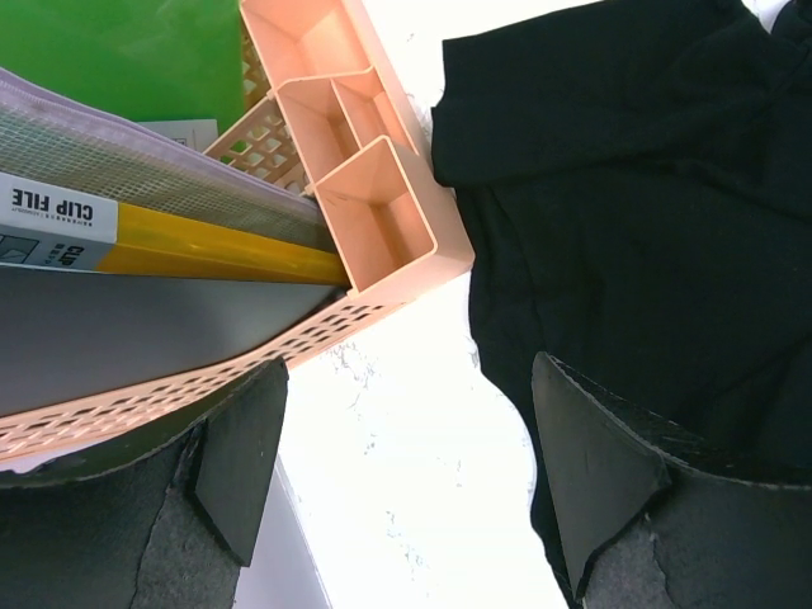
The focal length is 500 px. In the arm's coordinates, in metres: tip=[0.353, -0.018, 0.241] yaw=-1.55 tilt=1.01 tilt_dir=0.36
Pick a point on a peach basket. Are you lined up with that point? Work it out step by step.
Peach basket: pixel (331, 132)
Going straight down, the gripper lands at: (560, 346)
Offset right in the picture ≈ -0.167 m
Offset up in the picture ≈ 0.171 m
Picture right, in the arm's axes = (cos(yaw), sin(yaw)) = (cos(-1.55), sin(-1.55)) = (0.021, -1.000)
Picture up, in the arm's axes = (-sin(yaw), cos(yaw)) = (1.000, 0.021)
Move = offset right · picture right + offset up · picture up = -0.167 · (0.021, -1.000) + 0.171 · (1.000, 0.021) = (0.167, 0.171) m
Goal = tip + move = (0.353, -0.018) + (0.167, 0.171) = (0.520, 0.153) m
Length of the move = √(0.167² + 0.171²) = 0.239 m
Lined up (within 0.02 m)? 0.239 ≥ 0.02, so no
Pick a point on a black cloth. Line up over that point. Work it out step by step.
Black cloth: pixel (622, 146)
Going straight down, the gripper lands at: (560, 346)
Offset right in the picture ≈ 0.044 m
Offset up in the picture ≈ 0.129 m
Picture right, in the arm's axes = (cos(yaw), sin(yaw)) = (cos(-1.55), sin(-1.55)) = (0.021, -1.000)
Picture up, in the arm's axes = (-sin(yaw), cos(yaw)) = (1.000, 0.021)
Move = offset right · picture right + offset up · picture up = 0.044 · (0.021, -1.000) + 0.129 · (1.000, 0.021) = (0.130, -0.041) m
Goal = tip + move = (0.353, -0.018) + (0.130, -0.041) = (0.483, -0.059) m
Length of the move = √(0.130² + (-0.041)²) = 0.136 m
Lined up before moving (within 0.02 m)? 0.136 ≥ 0.02, so no
